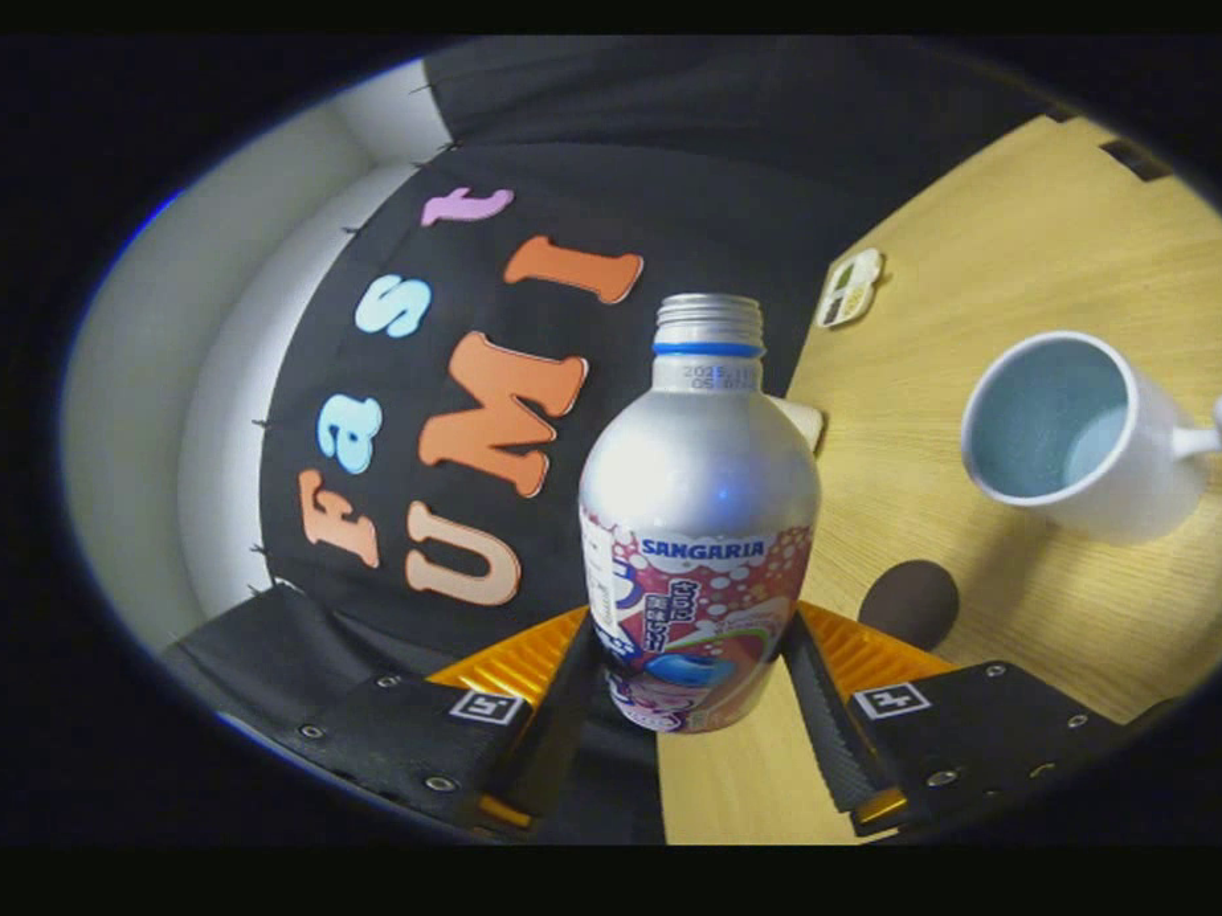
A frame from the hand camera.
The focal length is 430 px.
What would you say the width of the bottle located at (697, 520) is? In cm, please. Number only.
5.8
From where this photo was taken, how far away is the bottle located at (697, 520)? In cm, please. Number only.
8.9
